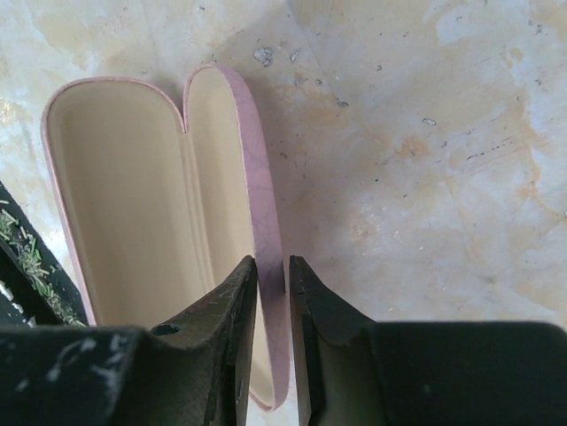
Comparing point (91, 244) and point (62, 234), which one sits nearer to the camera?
point (91, 244)

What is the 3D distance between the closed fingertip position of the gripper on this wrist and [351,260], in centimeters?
5.6

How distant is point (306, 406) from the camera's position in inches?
3.19

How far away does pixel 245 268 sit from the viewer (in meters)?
0.13

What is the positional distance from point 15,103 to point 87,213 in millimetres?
92

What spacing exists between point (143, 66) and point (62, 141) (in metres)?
0.06

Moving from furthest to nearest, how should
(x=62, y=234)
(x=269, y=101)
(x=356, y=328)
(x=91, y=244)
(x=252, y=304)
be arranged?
1. (x=62, y=234)
2. (x=269, y=101)
3. (x=91, y=244)
4. (x=252, y=304)
5. (x=356, y=328)

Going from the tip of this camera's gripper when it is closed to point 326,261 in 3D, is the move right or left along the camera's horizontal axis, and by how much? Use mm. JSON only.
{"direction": "right", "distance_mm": 27}

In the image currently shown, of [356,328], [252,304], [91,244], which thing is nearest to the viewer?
[356,328]

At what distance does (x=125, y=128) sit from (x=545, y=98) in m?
0.19

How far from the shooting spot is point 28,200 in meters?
0.20

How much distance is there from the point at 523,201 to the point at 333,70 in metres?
0.11

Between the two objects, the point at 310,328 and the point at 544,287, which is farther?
the point at 544,287

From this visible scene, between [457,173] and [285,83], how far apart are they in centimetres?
9.5

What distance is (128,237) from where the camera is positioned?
0.16 metres

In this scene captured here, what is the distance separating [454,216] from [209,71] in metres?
0.14

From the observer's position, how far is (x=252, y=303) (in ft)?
0.42

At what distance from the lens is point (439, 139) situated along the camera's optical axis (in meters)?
0.17

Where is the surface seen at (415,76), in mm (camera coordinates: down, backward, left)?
(-65, -160, -61)

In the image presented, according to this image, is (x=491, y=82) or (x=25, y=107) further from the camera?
(x=25, y=107)

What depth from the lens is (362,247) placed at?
0.18m

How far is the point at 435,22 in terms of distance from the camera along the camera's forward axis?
0.15 meters

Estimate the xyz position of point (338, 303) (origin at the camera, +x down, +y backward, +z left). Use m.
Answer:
(0.023, -0.094, -0.015)

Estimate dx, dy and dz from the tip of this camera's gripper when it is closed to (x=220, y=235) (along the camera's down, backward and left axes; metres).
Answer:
(-0.010, -0.026, 0.028)

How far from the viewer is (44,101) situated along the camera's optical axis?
0.18m

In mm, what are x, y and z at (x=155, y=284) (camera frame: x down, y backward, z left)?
(34, -172, 63)

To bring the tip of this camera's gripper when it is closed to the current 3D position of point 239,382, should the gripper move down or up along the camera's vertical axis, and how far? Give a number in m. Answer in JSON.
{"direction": "down", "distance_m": 0.023}
